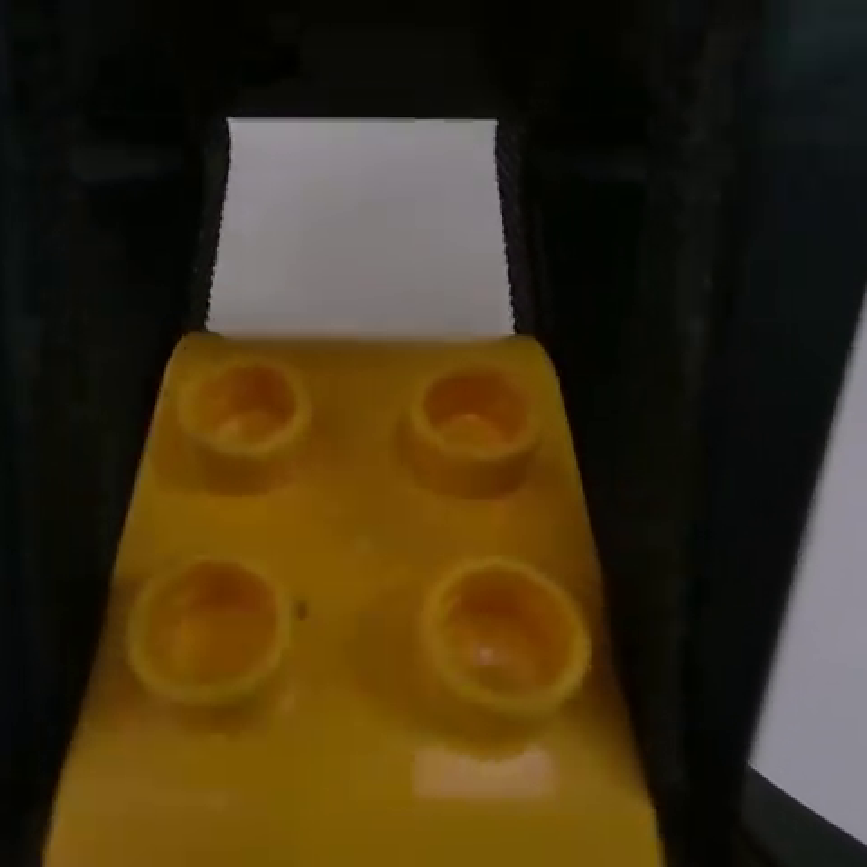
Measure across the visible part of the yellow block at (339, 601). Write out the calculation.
Real span ≈ 3.2 cm
Edges: (111, 601), (602, 601)
Span in pixels = 602 − 111 = 491 px
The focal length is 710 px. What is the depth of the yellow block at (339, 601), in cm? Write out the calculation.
Distance = focal length × real span / span in pixels = 710 × 3.2 / 491 = 4.6 cm
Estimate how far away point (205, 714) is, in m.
0.042
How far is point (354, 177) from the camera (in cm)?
19.9
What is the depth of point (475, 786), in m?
0.041
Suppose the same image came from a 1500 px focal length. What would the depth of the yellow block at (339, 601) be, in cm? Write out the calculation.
Distance = focal length × real span / span in pixels = 1500 × 3.2 / 491 = 9.8 cm
